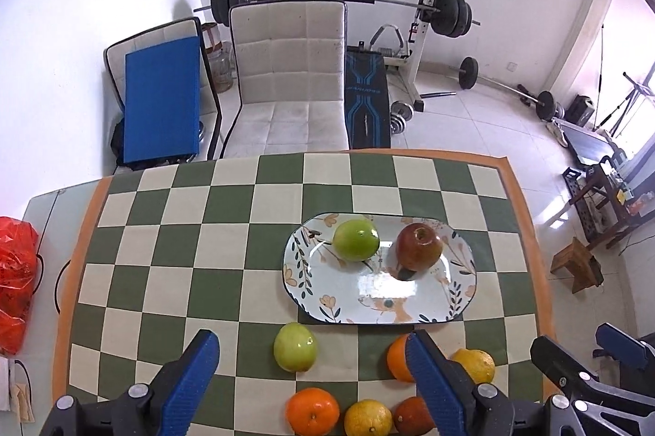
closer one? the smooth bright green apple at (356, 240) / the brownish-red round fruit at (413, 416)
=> Pretty sure it's the brownish-red round fruit.
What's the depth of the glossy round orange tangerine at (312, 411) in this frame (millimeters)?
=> That's 286 mm.
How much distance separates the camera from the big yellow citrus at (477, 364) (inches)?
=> Looks like 11.4 in.
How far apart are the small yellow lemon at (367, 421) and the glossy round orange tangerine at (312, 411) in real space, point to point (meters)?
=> Somewhere around 0.064 m.
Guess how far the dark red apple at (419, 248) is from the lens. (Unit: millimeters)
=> About 346 mm.
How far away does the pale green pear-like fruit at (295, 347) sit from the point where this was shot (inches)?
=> It's about 12.4 in away.
